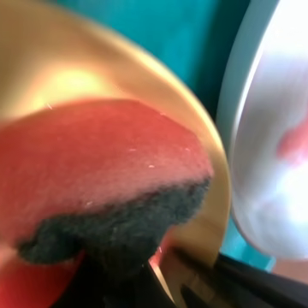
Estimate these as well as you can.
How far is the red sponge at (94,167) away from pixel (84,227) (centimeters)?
Roughly 1.8 centimeters.
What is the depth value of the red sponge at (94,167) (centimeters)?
7.5 centimeters or so.
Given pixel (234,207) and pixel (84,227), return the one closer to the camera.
Pixel (84,227) is closer.
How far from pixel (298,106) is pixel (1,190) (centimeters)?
About 12.3 centimeters, straight-line.
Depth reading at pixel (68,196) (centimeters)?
Around 7.5 centimeters.
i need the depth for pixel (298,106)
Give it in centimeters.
Estimated at 13.0 centimeters.
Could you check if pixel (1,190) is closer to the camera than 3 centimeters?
No
